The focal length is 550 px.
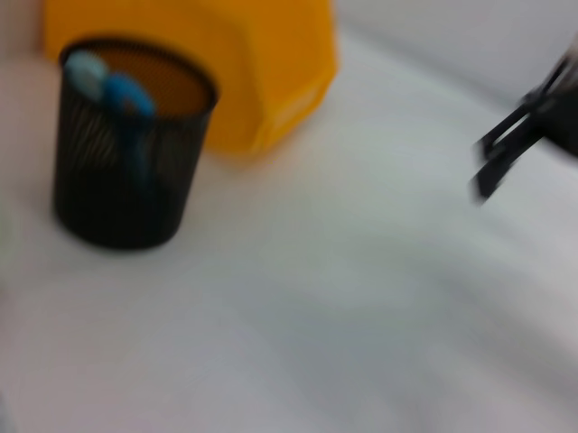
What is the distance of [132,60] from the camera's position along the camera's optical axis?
33.0cm

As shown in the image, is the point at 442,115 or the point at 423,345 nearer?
the point at 423,345

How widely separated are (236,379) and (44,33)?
331mm

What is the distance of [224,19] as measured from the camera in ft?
1.175

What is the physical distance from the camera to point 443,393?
33.3 cm

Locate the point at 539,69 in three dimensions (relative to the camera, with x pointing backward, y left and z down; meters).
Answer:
(-0.713, -0.330, -0.193)

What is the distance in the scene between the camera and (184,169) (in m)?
0.309

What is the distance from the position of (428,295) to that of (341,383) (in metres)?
0.118

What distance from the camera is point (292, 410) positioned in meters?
0.291

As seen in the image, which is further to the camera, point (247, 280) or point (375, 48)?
point (375, 48)

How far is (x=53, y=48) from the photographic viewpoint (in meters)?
0.450

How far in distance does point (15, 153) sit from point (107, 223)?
0.111 meters

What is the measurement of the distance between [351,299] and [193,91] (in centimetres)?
16.9

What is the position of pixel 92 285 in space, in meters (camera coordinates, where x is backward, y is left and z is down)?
(-0.311, 0.107, 0.037)

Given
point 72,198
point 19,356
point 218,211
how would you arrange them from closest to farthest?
point 19,356 < point 72,198 < point 218,211

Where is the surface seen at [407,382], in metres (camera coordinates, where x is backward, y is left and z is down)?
(-0.331, -0.075, 0.098)

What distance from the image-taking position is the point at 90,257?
0.325 m

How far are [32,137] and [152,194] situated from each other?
0.459 feet

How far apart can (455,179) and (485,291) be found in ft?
0.540

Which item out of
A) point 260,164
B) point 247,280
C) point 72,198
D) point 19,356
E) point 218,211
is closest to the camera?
point 19,356

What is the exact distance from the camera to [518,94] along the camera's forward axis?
0.737 metres

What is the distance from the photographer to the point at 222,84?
38.7cm

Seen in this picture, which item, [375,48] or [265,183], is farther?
[375,48]
